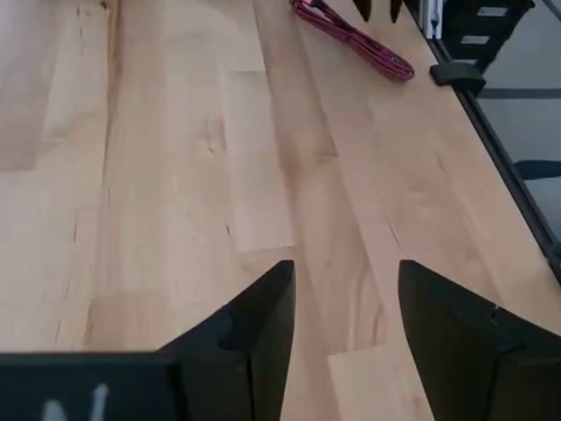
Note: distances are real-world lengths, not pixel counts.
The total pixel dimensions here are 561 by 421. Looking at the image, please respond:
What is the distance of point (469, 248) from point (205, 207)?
0.678 feet

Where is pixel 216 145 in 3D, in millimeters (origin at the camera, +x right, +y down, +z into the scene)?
(-51, -53, 318)

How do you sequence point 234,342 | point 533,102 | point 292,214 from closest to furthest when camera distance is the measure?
point 234,342 < point 292,214 < point 533,102

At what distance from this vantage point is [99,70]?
352 mm

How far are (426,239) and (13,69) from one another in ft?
1.223

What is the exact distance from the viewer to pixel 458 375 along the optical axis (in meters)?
0.069

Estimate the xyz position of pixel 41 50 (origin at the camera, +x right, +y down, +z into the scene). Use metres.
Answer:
(-0.212, -0.143, 0.358)

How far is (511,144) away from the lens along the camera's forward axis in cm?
140.5

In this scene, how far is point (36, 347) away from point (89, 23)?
306 mm

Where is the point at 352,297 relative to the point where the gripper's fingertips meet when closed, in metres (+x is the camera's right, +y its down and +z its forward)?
(0.030, 0.040, 0.150)

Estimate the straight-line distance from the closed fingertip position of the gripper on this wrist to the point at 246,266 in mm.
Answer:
163

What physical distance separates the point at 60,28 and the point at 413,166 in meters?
0.353

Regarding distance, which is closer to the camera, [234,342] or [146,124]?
[234,342]

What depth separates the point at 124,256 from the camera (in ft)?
0.857

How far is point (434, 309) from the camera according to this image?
0.079m

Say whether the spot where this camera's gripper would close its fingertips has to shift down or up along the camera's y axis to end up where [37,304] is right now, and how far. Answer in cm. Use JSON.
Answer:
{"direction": "down", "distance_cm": 3.7}

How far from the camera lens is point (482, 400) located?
0.061 metres

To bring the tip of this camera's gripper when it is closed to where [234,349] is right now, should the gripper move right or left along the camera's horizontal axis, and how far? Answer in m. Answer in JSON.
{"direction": "left", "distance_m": 0.027}

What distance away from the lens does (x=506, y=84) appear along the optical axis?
5.253ft

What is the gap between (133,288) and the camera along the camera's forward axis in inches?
9.85

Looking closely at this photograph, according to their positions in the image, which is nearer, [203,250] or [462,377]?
[462,377]

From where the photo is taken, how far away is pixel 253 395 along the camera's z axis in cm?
6.2

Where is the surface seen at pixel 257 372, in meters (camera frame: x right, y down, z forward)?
(-0.004, 0.027, 0.064)

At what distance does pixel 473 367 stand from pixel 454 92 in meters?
0.386

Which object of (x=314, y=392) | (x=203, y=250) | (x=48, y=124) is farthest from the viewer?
(x=48, y=124)

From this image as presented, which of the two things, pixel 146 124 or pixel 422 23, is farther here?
pixel 422 23

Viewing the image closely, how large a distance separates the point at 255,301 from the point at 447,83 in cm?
39.1
